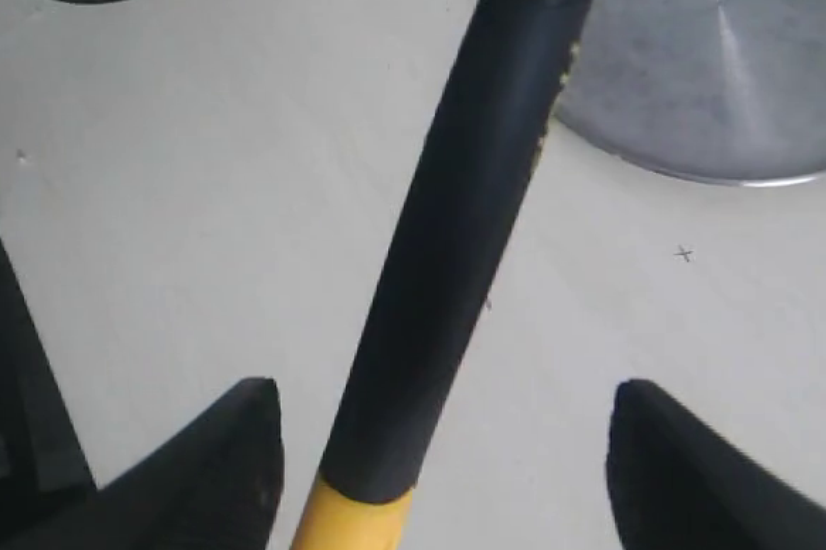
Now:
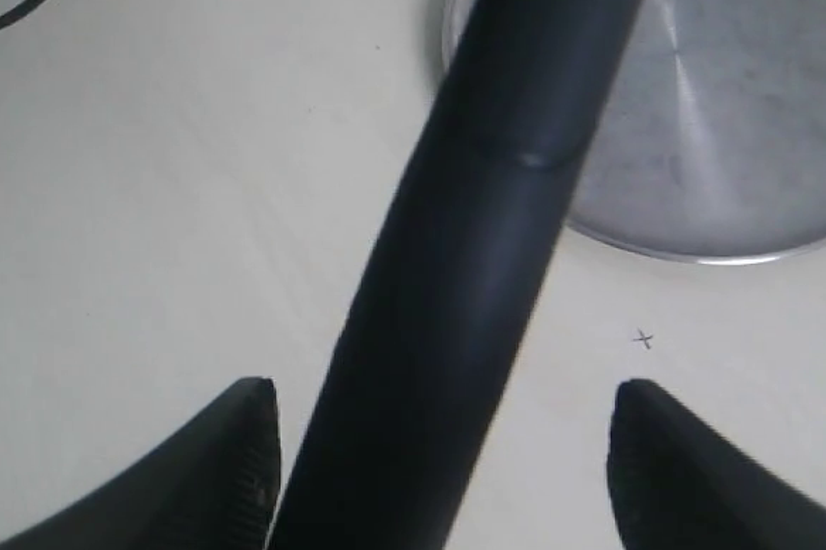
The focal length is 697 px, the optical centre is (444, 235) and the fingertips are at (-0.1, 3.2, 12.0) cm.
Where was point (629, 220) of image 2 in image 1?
[676, 152]
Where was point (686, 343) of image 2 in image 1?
[722, 257]
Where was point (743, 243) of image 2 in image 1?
[778, 168]
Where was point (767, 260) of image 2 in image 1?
[800, 181]
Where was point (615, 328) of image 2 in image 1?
[658, 244]
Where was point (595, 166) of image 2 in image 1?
[643, 105]
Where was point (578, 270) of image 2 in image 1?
[630, 195]
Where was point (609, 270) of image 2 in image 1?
[657, 195]
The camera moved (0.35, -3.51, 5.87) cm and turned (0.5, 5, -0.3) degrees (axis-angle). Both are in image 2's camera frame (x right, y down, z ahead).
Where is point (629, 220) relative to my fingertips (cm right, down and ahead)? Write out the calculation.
Match in image 1: (676, 152)
Lens distortion: small
Corrected for the turn = (676, 152) rotated by (-0.5, -5, 0.3) degrees = (610, 161)
Disparity in y = 161 − 220 = -59 px
Pixels from centre = 161 − 235 = -74 px
Depth = (focal length × move down − pixels from centre × move ahead) / disparity = (697 × (-3.51) − (-74) × 5.87) / (-59) = (-2446.47 − (-434.38)) / (-59) = -2012.09 / (-59) = 34.1 cm
Right of the camera = (x − centre x) × depth / focal length = (629 − 444) × 34.1 / 697 = 9.1 cm
Down from the camera = (y − centre y) × depth / focal length = (220 − 235) × 34.1 / 697 = -0.7 cm
From the fingertips = (right, down, depth) − fingertips = (9.1, -0.7, 34.1) − (-0.1, 3.2, 12.0) = (9.2, -3.9, 22.1) cm
Between the fingers? no
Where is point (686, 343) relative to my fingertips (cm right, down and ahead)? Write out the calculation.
Match in image 1: (722, 257)
Lens distortion: small
Corrected for the turn = (722, 257) rotated by (-0.5, -5, 0.3) degrees = (654, 264)
Disparity in y = 264 − 343 = -79 px
Pixels from centre = 264 − 235 = 29 px
Depth = (focal length × move down − pixels from centre × move ahead) / disparity = (697 × (-3.51) − 29 × 5.87) / (-79) = (-2446.47 − 170.23) / (-79) = -2616.7 / (-79) = 33.1 cm
Right of the camera = (x − centre x) × depth / focal length = (686 − 444) × 33.1 / 697 = 11.5 cm
Down from the camera = (y − centre y) × depth / focal length = (343 − 235) × 33.1 / 697 = 5.1 cm
From the fingertips = (right, down, depth) − fingertips = (11.5, 5.1, 33.1) − (-0.1, 3.2, 12.0) = (11.6, 1.9, 21.1) cm
Between the fingers? no
